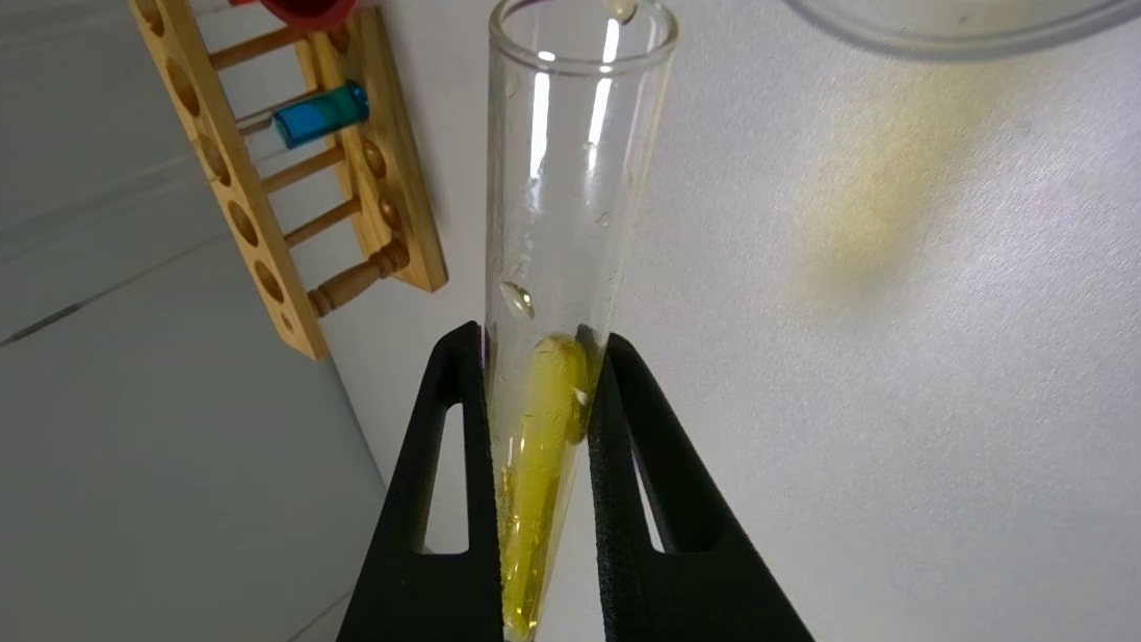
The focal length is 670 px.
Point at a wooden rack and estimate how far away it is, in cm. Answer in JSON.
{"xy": [343, 55], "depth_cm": 30.0}
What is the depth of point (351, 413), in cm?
66.2
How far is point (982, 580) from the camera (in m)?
0.213
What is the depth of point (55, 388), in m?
0.475
